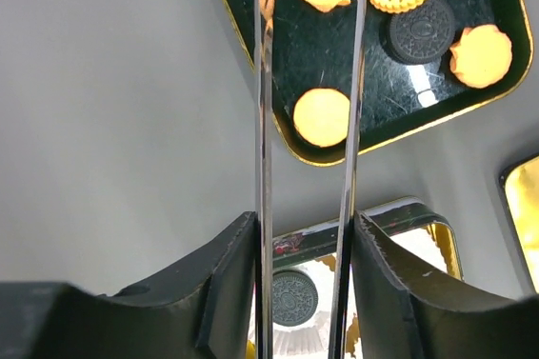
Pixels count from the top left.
If you swept your gaze across the photo from one side edge to the other, which edge, left or right, should you start from to reach the round orange cookie @ 481,60 as early as possible?

right

Which half of the frame is the better place to drop a tool that must not touch the round orange cookie @ 481,60, left or right?

left

